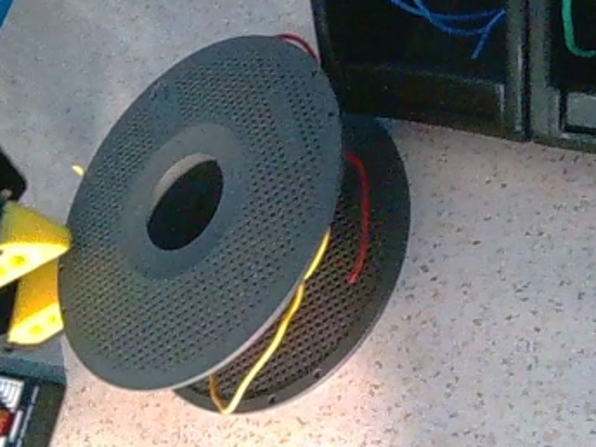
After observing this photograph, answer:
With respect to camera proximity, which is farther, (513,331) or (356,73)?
(356,73)

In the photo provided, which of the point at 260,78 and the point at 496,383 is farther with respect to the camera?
the point at 260,78

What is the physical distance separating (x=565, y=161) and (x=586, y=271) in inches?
2.17

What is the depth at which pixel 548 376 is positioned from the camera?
277 mm

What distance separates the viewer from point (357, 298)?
33.5cm

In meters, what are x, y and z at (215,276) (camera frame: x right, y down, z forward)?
(-0.038, 0.025, 0.318)

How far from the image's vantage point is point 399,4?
0.347 m

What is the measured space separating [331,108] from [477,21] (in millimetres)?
109

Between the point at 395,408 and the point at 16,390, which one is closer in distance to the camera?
the point at 395,408

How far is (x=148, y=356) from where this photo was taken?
32.4 centimetres

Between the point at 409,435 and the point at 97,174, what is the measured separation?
0.786 feet

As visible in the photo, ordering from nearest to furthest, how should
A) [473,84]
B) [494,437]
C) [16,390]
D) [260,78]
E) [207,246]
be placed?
1. [494,437]
2. [473,84]
3. [207,246]
4. [260,78]
5. [16,390]

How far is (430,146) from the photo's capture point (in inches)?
14.17

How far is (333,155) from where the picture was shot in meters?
0.303

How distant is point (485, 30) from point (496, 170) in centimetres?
7.0

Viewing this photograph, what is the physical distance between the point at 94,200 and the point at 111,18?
29.4cm

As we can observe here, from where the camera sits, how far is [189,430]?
38.3cm

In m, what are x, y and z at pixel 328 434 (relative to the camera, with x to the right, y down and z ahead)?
(0.015, 0.103, 0.329)

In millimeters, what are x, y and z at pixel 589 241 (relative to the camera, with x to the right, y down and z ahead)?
(127, 8, 289)

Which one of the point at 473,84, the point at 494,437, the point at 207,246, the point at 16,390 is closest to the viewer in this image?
the point at 494,437

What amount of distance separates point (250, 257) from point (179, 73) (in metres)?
0.145

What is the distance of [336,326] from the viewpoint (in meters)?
0.334

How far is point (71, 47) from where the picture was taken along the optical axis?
65.9cm
